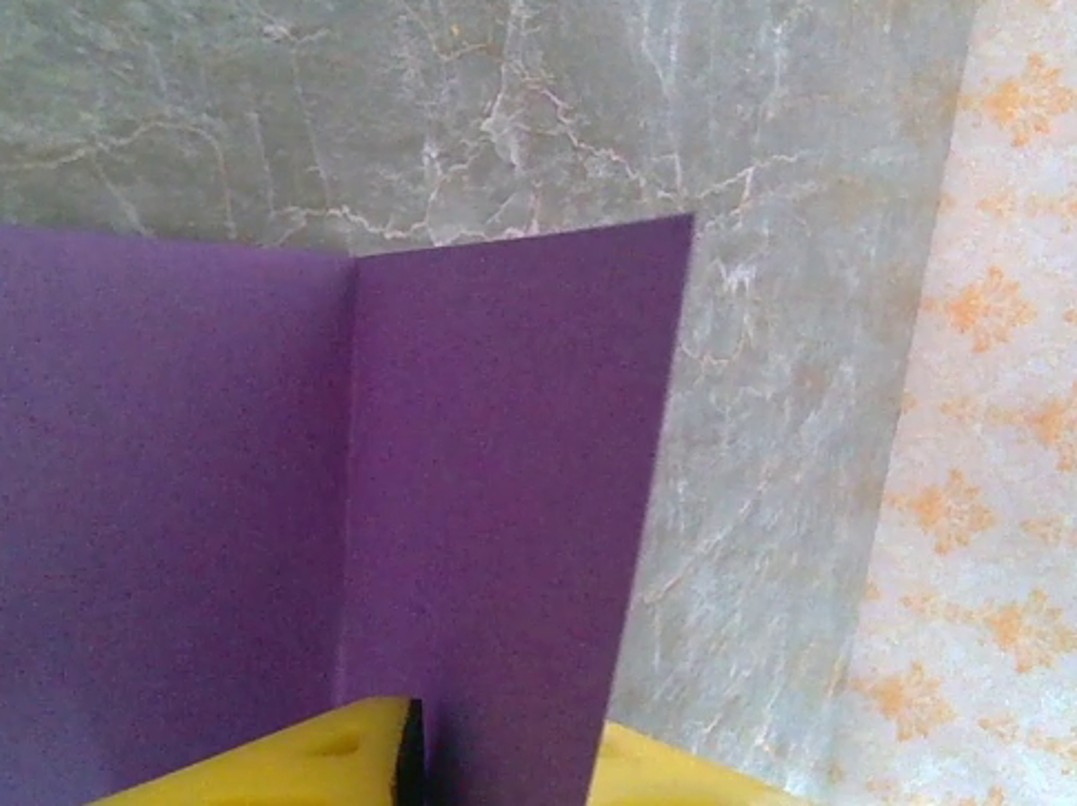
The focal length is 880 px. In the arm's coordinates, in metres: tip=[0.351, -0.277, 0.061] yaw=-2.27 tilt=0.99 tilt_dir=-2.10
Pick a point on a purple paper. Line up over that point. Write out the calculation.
Purple paper: at (61, 514)
Where the gripper would land: (210, 636)
Offset right in the picture: about -0.017 m
Offset up in the picture: about 0.023 m
Picture right, in the arm's axes = (cos(yaw), sin(yaw)) = (cos(-2.27), sin(-2.27)) = (-0.644, -0.765)
Picture up, in the arm's axes = (-sin(yaw), cos(yaw)) = (0.765, -0.644)
Move = offset right * picture right + offset up * picture up = -0.017 * (-0.644, -0.765) + 0.023 * (0.765, -0.644) = (0.029, -0.002) m
New position = tip + move = (0.351, -0.277) + (0.029, -0.002) = (0.380, -0.279) m
Length of the move = sqrt(0.029^2 + (-0.002)^2) = 0.029 m
Lined up before moving (within 0.02 m)? 0.029 >= 0.02, so no
